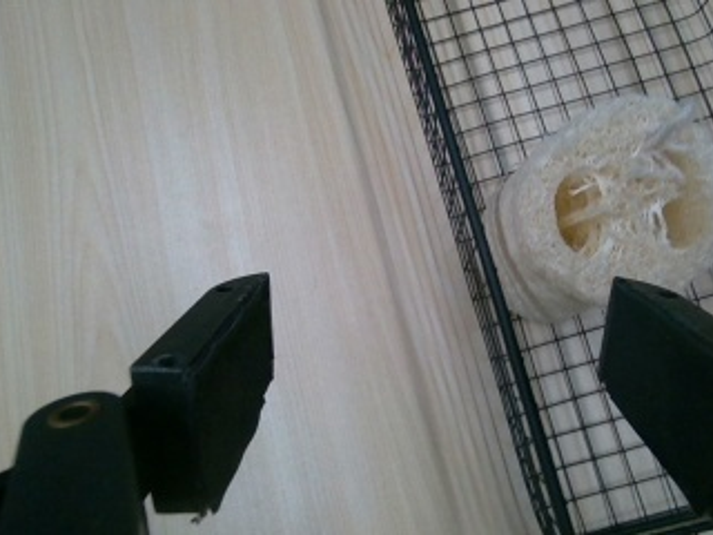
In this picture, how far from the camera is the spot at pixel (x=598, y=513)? Approx. 195 mm
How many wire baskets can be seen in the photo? There is one wire basket.
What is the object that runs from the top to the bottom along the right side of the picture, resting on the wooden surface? A black wire mesh basket
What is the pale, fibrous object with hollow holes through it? It is a piece of natural loofah.
